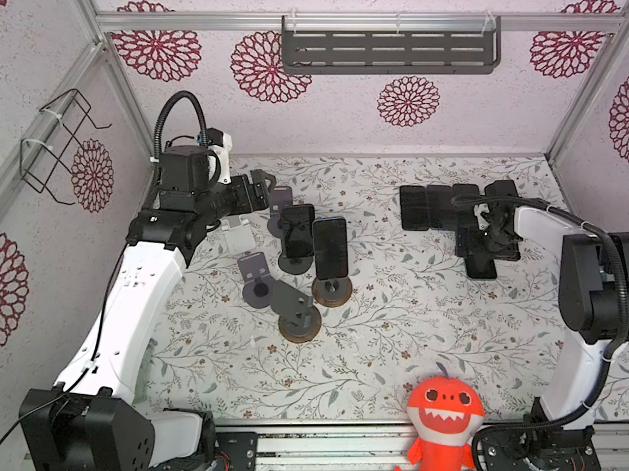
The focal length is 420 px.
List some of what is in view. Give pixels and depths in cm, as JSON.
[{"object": "black smartphone", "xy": [414, 214], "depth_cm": 110.2}, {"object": "red shark plush toy", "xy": [444, 408], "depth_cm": 73.1}, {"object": "rear phone on stand", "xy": [298, 221], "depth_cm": 106.9}, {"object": "middle phone on stand", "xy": [332, 247], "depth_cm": 87.8}]
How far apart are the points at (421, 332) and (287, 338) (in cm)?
28.9
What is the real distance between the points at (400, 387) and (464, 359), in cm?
15.0
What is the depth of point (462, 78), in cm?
109.8
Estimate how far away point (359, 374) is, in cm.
84.9
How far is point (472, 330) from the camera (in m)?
0.91
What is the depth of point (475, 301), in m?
0.95
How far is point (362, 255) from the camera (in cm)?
102.6
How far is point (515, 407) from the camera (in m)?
0.81
